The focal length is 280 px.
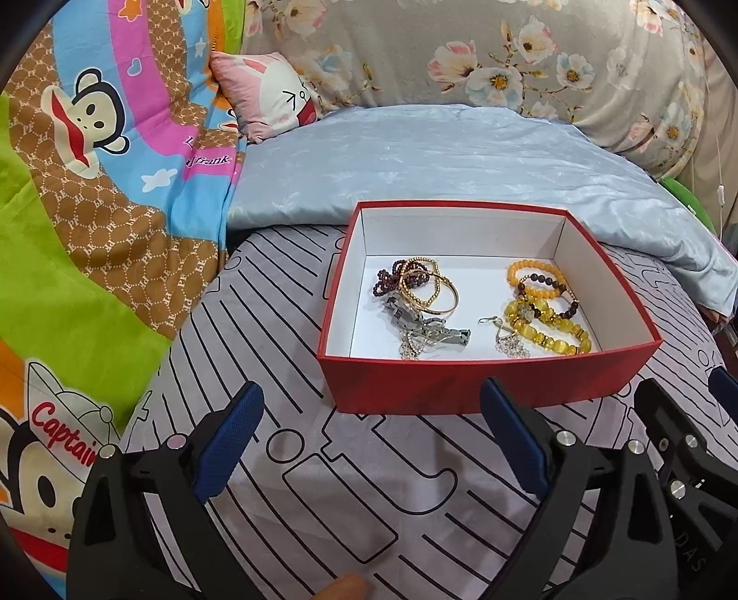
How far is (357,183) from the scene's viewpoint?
36.2 centimetres

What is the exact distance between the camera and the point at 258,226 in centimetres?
35.4

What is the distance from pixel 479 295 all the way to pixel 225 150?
519mm

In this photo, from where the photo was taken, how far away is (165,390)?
0.188 metres

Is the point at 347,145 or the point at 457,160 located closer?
the point at 457,160

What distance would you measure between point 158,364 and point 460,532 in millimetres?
315

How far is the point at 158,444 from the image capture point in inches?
5.97

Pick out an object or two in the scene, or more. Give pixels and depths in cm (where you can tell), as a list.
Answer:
- red box [431,387]: 14.4 cm
- orange bead bracelet [535,273]
- folded pale blue quilt [438,153]: 46.8 cm

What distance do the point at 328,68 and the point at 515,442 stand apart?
113.0cm

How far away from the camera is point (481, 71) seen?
698 mm

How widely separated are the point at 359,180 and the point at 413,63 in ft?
2.484

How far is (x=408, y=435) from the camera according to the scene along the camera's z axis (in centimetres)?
16.3

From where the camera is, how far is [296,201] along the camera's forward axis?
1.113ft

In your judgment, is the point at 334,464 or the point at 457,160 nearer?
the point at 334,464

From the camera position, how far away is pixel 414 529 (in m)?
0.119

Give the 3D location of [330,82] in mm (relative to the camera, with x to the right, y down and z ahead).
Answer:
(-143, -794, 809)

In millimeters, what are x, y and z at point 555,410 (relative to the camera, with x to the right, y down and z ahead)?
(132, 78, 158)
